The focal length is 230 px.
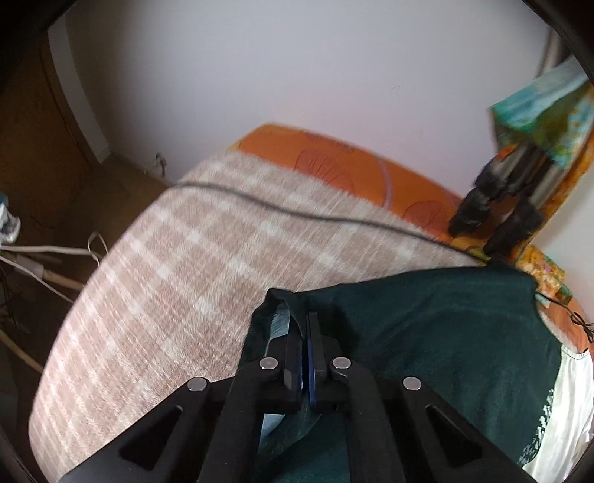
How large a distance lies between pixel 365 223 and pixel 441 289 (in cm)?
8.3

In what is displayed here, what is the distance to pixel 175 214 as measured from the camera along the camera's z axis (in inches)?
7.43

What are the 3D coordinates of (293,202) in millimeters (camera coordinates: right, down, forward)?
(-4, -46, 195)

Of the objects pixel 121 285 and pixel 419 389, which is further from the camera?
pixel 121 285

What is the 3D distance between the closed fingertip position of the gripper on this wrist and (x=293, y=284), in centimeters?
3.4

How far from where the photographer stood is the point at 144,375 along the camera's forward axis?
0.12 m

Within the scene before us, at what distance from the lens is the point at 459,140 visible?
0.689 ft

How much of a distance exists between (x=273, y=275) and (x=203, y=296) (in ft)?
0.17

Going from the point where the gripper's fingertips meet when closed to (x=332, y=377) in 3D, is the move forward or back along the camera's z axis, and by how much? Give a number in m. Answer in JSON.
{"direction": "back", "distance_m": 0.053}

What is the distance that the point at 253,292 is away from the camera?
155 mm

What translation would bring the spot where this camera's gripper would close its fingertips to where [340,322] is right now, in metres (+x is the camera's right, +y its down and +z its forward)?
(0.025, 0.006, 0.009)

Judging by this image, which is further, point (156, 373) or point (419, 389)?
point (156, 373)

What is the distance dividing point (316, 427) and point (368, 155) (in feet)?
0.85

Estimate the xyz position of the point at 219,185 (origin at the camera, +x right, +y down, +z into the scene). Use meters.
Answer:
(-0.077, -0.068, 0.206)

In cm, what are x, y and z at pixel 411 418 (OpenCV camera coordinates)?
(3.4, 5.0, 5.0)

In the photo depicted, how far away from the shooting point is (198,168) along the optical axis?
0.725 feet

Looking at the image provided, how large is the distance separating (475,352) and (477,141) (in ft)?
0.81

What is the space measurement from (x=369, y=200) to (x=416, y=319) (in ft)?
0.37

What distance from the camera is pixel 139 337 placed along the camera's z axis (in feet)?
0.44

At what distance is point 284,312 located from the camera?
13.4 centimetres

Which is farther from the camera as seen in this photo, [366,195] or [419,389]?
[366,195]

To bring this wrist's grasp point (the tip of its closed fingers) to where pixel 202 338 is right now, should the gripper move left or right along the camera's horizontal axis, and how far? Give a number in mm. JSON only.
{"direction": "left", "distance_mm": 66}

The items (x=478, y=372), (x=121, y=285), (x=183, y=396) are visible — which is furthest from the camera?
(x=121, y=285)

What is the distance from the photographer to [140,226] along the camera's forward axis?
0.600ft

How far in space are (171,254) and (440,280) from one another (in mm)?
213

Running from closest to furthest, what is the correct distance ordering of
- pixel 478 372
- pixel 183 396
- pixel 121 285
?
pixel 183 396, pixel 478 372, pixel 121 285

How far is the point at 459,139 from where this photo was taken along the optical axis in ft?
0.69
